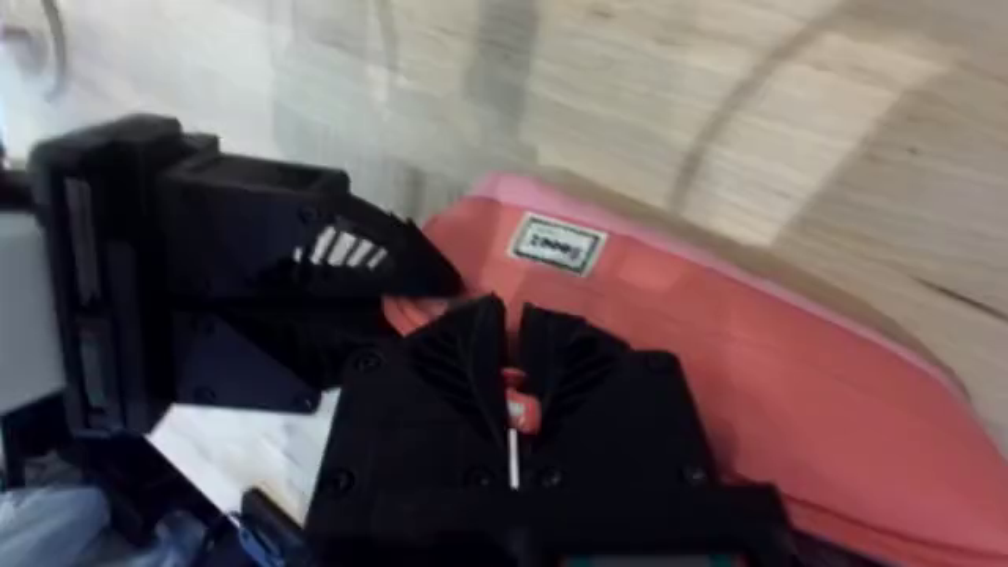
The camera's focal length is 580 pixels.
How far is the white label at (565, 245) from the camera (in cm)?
23.8
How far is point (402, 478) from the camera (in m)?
0.111
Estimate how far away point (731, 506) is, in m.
0.101
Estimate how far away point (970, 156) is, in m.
0.190
